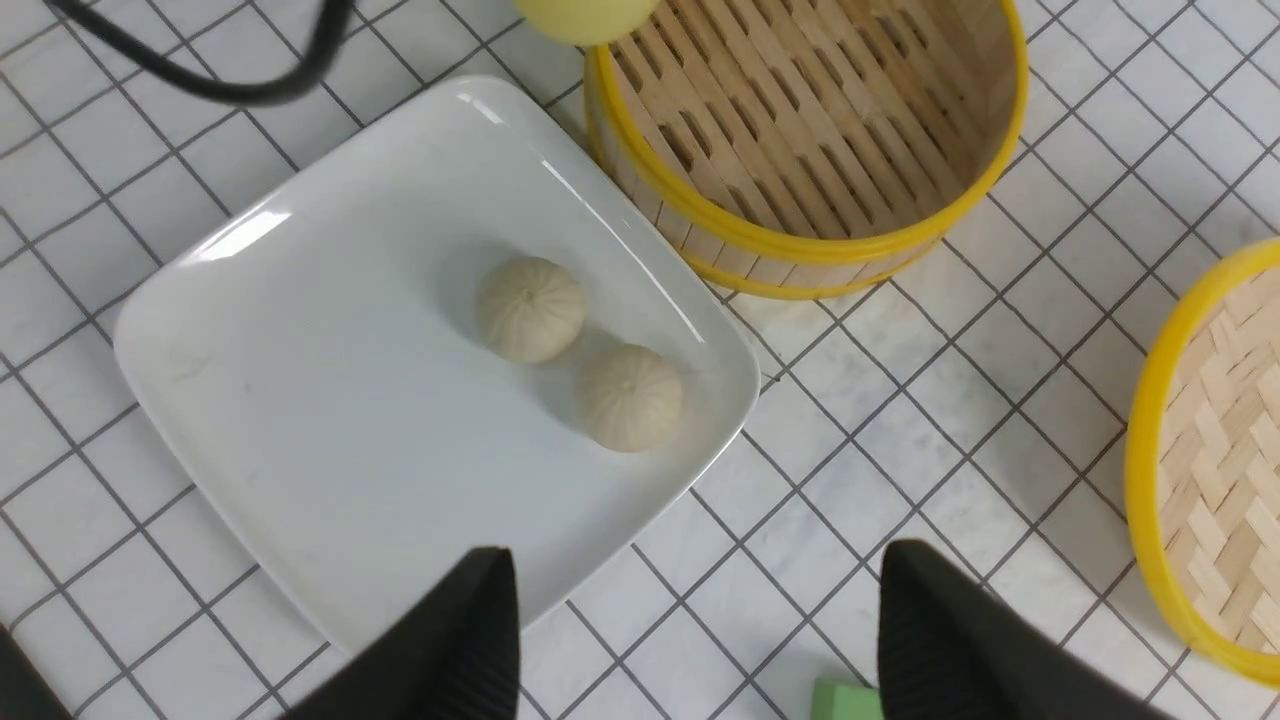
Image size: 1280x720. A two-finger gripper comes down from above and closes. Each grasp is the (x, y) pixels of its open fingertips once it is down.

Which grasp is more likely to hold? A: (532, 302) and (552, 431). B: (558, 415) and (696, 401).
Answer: B

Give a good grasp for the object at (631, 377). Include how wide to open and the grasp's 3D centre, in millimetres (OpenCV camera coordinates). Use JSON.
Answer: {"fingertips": [[555, 381], [696, 426]], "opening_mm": 72, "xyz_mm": [-16, 14, 443]}

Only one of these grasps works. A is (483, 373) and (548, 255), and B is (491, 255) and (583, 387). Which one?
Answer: A

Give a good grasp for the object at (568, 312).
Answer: [[455, 324], [603, 313]]

